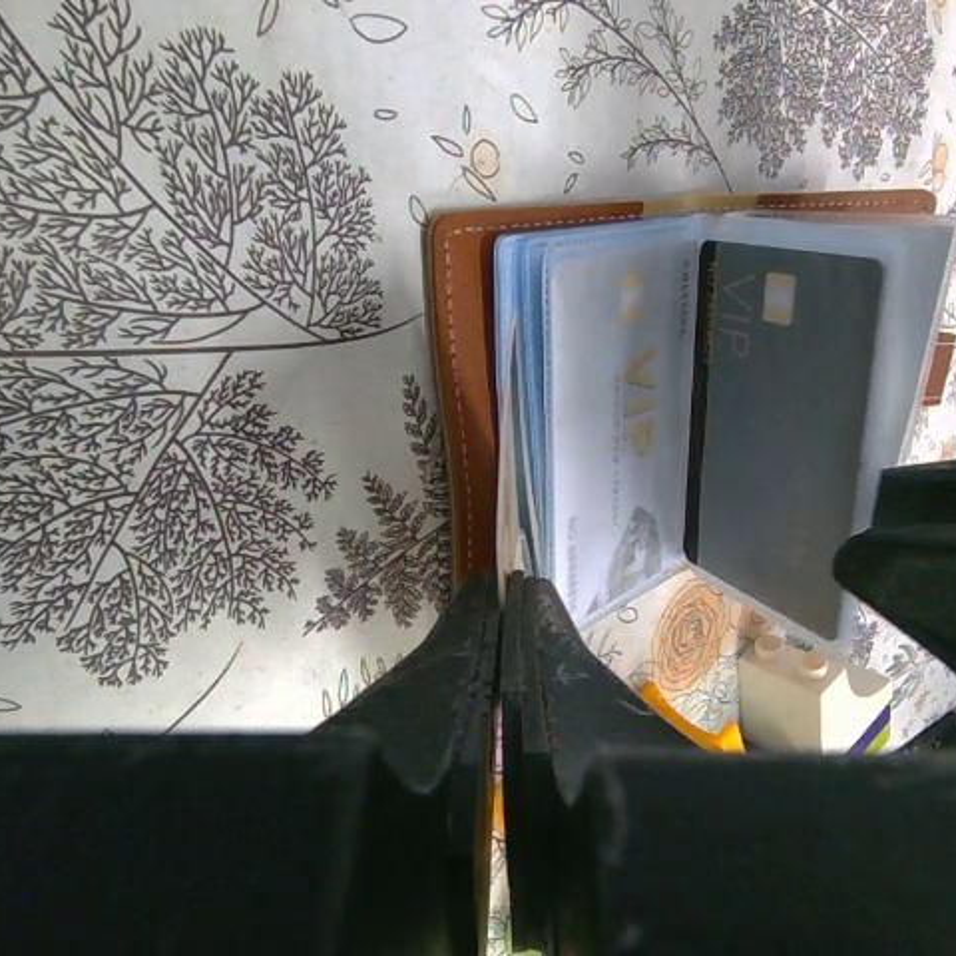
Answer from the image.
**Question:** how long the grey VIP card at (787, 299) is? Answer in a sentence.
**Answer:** The overall length of the grey VIP card at (787, 299) works out to 8.5 cm.

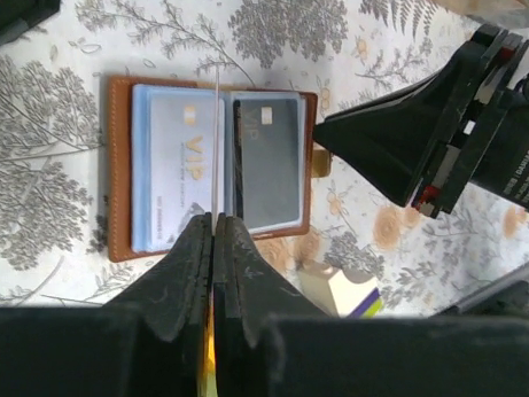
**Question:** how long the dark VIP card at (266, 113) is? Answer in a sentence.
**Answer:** The overall length of the dark VIP card at (266, 113) works out to 9.2 cm.

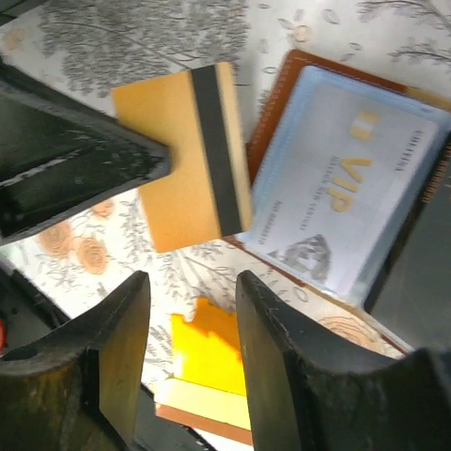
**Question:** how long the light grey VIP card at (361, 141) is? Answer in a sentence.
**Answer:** The overall length of the light grey VIP card at (361, 141) works out to 8.6 cm.

